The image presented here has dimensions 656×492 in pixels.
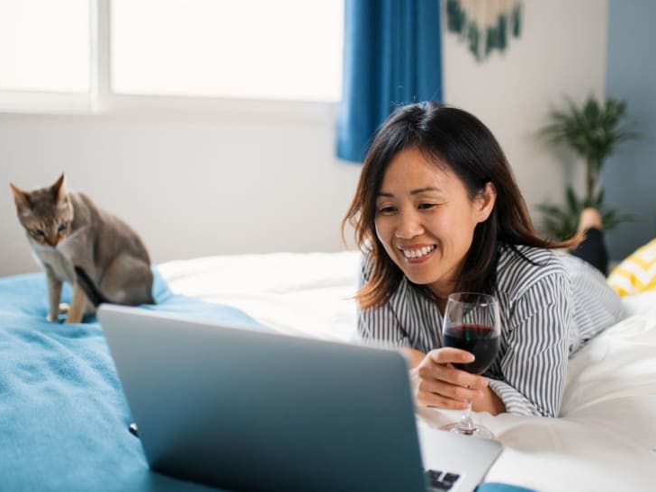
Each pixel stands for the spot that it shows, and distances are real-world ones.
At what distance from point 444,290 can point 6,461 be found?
821 mm

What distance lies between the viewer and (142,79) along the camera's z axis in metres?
3.46

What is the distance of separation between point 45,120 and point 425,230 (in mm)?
2281

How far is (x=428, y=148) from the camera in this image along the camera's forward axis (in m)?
1.30

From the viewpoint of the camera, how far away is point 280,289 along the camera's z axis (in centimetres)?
229

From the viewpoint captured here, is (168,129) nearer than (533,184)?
Yes

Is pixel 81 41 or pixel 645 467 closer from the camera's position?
pixel 645 467

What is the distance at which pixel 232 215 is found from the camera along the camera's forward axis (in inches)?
140

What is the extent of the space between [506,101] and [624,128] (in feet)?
2.18

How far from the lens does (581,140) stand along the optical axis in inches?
155

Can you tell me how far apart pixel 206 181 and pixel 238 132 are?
0.89ft

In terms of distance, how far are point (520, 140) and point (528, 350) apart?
10.2 feet

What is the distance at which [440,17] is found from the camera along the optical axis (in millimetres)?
3788

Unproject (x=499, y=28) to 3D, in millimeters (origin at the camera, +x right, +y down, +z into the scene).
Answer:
(932, -1181, 4004)

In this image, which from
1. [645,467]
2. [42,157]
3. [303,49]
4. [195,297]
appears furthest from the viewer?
[303,49]

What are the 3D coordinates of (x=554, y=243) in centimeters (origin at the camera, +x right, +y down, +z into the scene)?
(45, -1, 147)

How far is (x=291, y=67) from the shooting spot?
373 cm

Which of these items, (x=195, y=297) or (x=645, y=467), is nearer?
(x=645, y=467)

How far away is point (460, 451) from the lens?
96 cm

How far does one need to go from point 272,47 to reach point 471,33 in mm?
1074

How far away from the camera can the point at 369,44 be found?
356 cm

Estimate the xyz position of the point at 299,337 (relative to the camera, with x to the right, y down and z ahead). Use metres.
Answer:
(-0.03, 0.09, 0.73)

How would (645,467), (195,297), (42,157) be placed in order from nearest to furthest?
1. (645,467)
2. (195,297)
3. (42,157)
